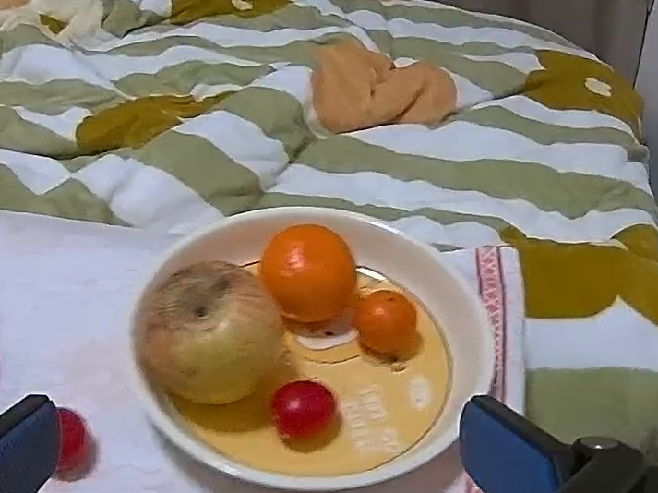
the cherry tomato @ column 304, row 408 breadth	3.3 cm
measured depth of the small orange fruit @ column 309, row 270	38.7 cm
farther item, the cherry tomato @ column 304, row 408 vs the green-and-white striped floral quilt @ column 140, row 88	The green-and-white striped floral quilt
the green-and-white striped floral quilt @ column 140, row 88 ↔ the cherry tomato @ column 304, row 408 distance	77.1 cm
